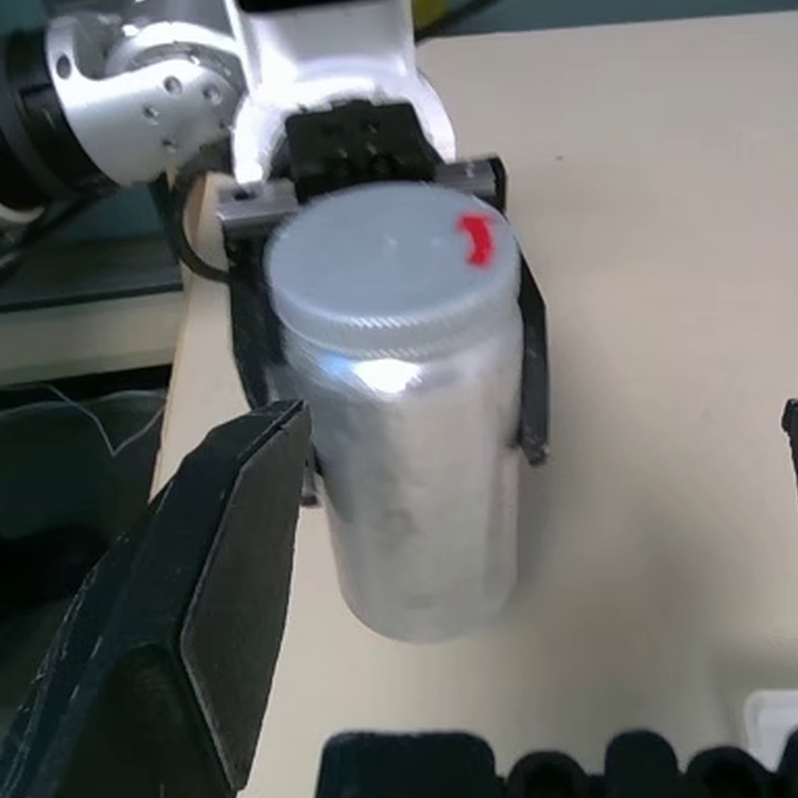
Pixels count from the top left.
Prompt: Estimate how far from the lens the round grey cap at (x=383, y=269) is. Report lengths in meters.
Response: 0.161

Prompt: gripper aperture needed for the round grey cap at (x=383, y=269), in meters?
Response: 0.050

